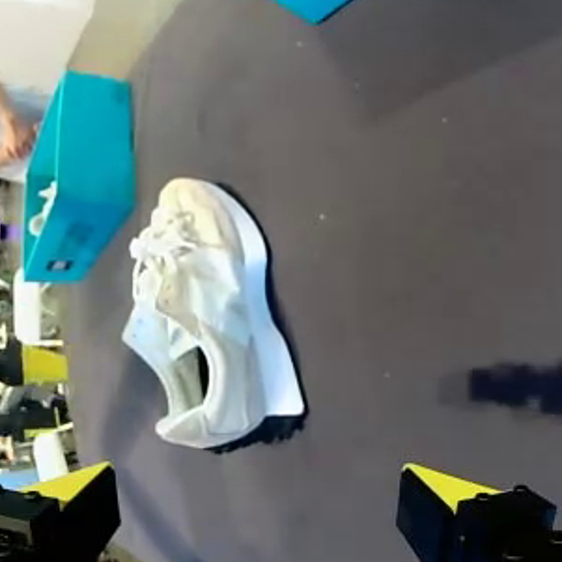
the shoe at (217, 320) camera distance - 31.6 centimeters
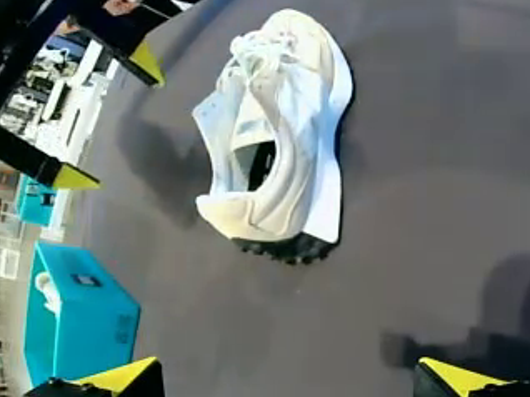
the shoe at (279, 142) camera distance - 27.8 centimeters
